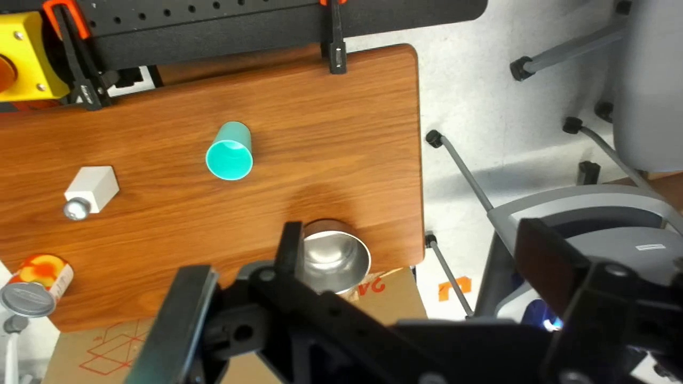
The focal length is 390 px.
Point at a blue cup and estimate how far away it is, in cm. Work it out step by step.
Position in the image: (228, 153)
Edges: (207, 151), (251, 151)
Span in pixels = 251 − 207 = 44 px
Physical span ≈ 4.7 cm
Distance from the camera = focal length × physical span / span in pixels = 390 × 4.7 / 44 = 41.7 cm
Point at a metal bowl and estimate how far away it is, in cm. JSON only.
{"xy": [335, 251], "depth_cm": 58.8}
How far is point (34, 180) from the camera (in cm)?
47.6
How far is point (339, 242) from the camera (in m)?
0.578
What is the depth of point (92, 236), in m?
0.527
